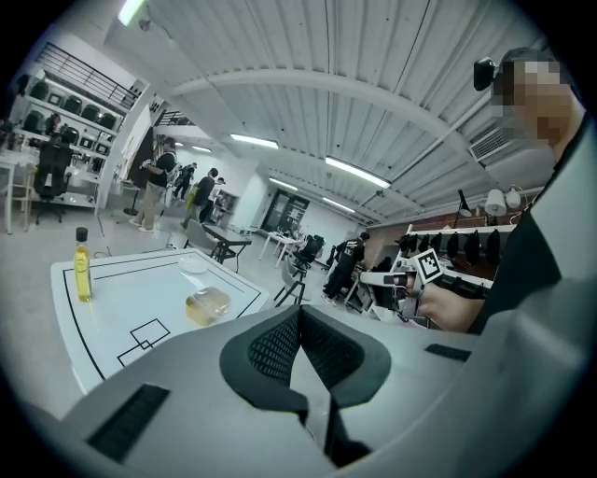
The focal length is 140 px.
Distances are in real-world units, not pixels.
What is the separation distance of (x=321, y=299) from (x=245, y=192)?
435.2 centimetres

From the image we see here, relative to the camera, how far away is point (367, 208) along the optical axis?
507.8 cm

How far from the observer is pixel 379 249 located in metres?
4.34

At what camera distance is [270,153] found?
4.04 meters

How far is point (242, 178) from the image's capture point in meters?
4.85

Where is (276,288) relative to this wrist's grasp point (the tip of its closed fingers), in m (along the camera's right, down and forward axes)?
(-0.484, 0.978, 2.642)

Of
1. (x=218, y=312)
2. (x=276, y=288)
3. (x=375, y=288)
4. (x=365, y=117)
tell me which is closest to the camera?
(x=375, y=288)

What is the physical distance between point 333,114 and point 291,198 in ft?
11.78

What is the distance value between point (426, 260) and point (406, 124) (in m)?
2.21

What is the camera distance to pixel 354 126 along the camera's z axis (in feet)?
6.12

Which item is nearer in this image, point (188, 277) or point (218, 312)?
point (218, 312)

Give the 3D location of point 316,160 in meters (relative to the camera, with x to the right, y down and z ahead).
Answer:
(0.433, -2.016, 3.412)

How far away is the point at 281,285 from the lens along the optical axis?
297.1cm

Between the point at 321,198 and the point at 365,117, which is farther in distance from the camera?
the point at 321,198

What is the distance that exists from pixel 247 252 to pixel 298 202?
2.66 m

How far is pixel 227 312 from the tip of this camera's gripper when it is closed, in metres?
0.58

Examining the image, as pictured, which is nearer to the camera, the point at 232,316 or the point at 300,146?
the point at 232,316

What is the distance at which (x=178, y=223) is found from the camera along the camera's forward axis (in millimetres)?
3205

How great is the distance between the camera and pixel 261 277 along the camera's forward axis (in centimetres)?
287.5

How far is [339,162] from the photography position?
242.4 cm

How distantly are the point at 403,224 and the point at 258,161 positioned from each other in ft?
17.39

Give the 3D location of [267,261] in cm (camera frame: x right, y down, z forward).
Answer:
(-93.6, 70.4, 393.9)

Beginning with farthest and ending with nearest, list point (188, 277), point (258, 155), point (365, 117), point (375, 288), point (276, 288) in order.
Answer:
1. point (258, 155)
2. point (276, 288)
3. point (365, 117)
4. point (188, 277)
5. point (375, 288)

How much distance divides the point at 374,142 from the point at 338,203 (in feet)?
10.08

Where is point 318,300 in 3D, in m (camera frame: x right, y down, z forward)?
(0.439, 1.500, 3.187)

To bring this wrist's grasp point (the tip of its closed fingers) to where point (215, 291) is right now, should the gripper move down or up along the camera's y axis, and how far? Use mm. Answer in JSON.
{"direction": "down", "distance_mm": 179}

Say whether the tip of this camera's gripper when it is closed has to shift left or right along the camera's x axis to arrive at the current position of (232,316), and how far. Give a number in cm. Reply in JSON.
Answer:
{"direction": "left", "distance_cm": 29.0}
